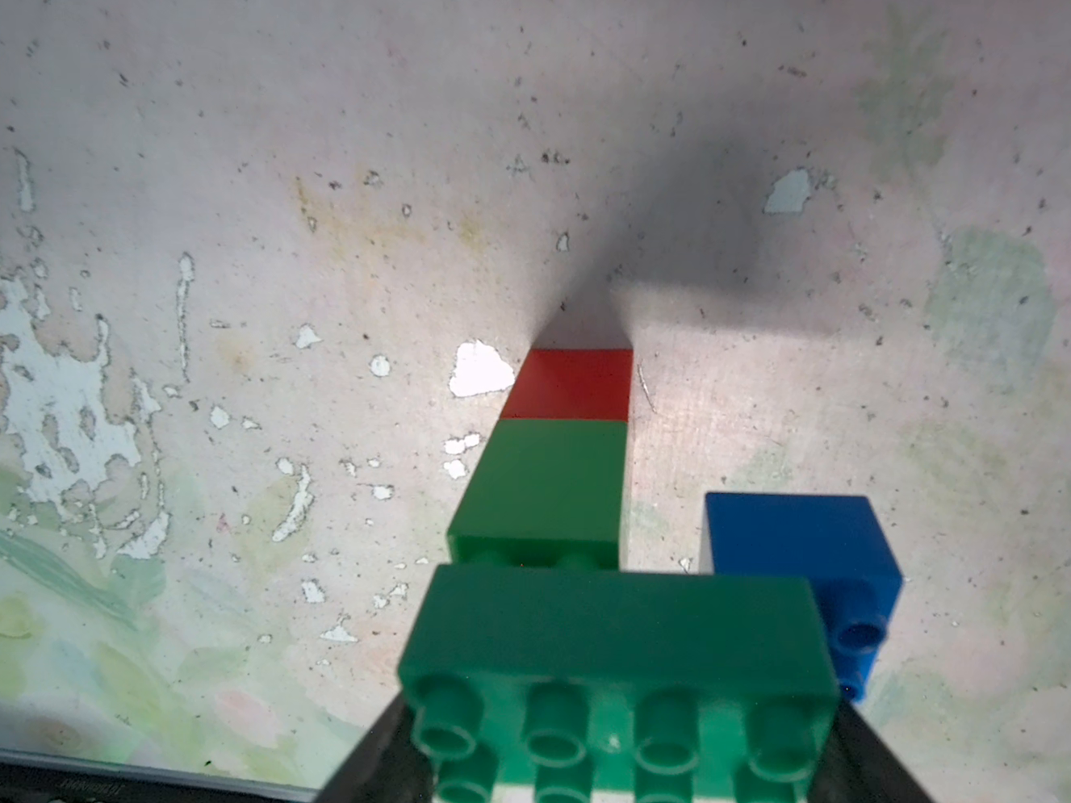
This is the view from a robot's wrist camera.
<question>Which horizontal direction must the blue square brick located at (809,535) itself travel to be centred in the picture?</question>
<answer>Left</answer>
<question>In this photo, would you say the green brick located at (577,680) is down or up from the blue square brick located at (809,535)?</question>
<answer>Down</answer>
<question>Which way along the image's horizontal axis does the green brick located at (577,680) need to go to meet the blue square brick located at (809,535)? Reply with left or right.</question>
<answer>Right</answer>
